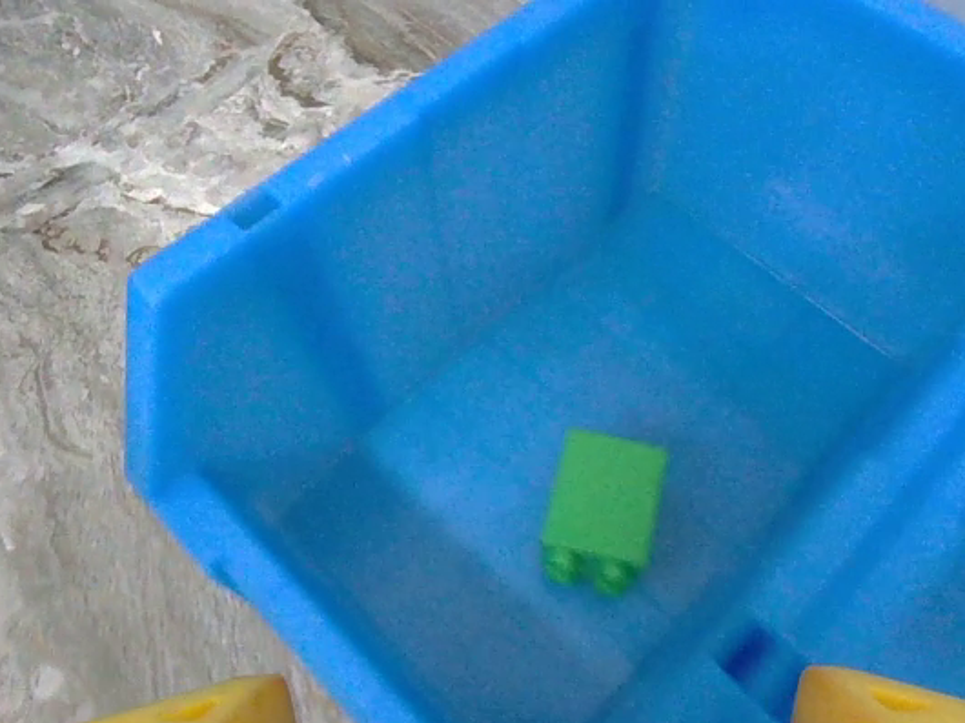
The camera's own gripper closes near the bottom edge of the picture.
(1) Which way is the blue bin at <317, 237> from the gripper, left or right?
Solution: left
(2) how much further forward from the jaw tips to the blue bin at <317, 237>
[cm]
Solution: 11.5 cm
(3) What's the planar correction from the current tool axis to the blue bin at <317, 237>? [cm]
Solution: 5.6 cm left and 4.1 cm up
